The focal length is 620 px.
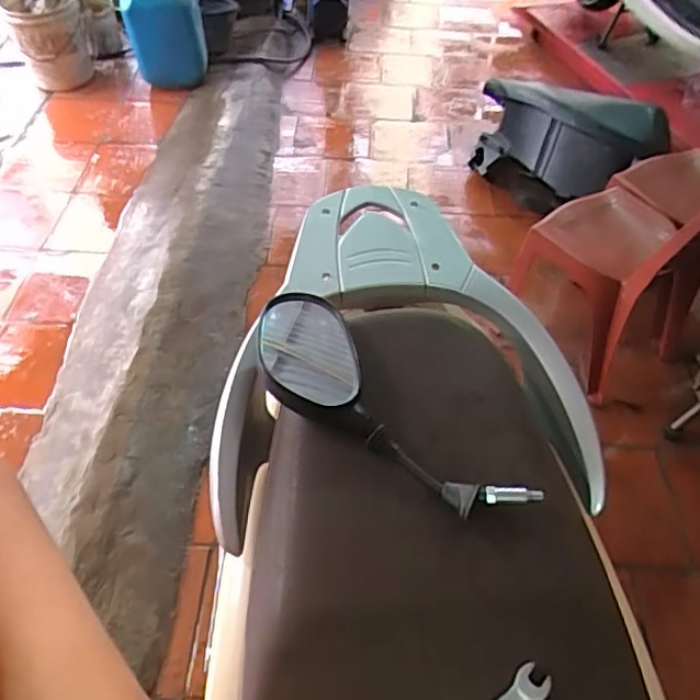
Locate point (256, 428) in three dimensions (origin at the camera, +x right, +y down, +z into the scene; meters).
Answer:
(-0.094, 0.079, 0.623)

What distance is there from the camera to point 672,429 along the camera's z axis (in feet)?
5.299

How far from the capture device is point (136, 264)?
1891mm

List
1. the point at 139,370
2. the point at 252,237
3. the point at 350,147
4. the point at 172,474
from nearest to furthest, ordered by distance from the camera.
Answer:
1. the point at 172,474
2. the point at 139,370
3. the point at 252,237
4. the point at 350,147

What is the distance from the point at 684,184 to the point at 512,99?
60.0cm

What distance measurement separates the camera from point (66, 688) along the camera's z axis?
0.185 meters

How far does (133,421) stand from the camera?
150.6cm

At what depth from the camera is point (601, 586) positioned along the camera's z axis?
48.6cm

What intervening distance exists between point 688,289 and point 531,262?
42.2 cm

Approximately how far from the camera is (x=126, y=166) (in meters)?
2.473

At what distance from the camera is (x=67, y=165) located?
8.469 feet

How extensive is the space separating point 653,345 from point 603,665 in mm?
1545

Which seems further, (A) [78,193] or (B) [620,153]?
(A) [78,193]

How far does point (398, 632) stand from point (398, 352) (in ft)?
0.865

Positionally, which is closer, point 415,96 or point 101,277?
point 101,277

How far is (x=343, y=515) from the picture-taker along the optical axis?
0.530 m

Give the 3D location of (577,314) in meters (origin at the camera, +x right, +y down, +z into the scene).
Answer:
(0.665, -0.104, 1.815)

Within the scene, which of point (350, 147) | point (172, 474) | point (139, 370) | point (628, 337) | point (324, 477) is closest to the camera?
point (324, 477)

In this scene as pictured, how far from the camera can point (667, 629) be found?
1.307 meters

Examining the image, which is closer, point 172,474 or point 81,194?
point 172,474

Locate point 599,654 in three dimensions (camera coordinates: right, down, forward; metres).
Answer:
(0.189, 0.230, 0.470)

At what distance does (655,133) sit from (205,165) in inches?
57.13

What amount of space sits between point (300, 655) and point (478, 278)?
0.414 metres
